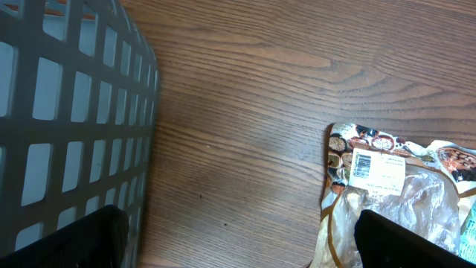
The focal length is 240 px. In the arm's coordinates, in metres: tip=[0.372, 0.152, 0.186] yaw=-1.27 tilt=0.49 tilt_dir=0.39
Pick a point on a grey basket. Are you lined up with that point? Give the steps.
Grey basket: pixel (79, 74)
Spot straight below the gripper: (246, 167)
Offset right in the picture ≈ -0.089 m
Offset up in the picture ≈ 0.068 m
Picture right, in the arm's axes = (cos(yaw), sin(yaw)) = (cos(-1.27), sin(-1.27)) = (0.296, -0.955)
Picture up, in the arm's axes = (-sin(yaw), cos(yaw)) = (0.955, 0.296)
Move = offset right × picture right + offset up × picture up = -0.089 × (0.296, -0.955) + 0.068 × (0.955, 0.296) = (0.039, 0.105) m
Goal = tip + move = (0.372, 0.152) + (0.039, 0.105) = (0.411, 0.257) m
Length of the move = √(0.039² + 0.105²) = 0.112 m
Lined up (within 0.02 m)? 0.112 ≥ 0.02, so no
